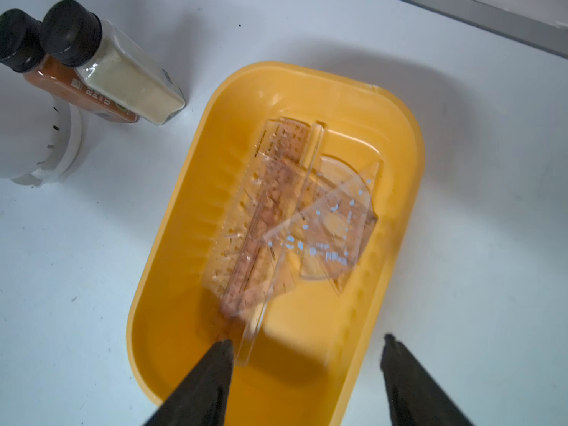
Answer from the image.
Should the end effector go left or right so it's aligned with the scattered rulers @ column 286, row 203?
left
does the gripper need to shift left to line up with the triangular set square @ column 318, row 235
no
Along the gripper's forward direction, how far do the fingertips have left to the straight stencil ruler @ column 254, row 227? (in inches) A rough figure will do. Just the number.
5
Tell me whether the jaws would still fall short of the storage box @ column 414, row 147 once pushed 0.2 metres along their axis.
no
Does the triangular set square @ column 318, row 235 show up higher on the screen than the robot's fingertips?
yes
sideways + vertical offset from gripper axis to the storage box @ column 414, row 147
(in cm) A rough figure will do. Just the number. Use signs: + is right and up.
(7, 5)
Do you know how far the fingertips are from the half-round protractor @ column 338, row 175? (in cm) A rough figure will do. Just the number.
16
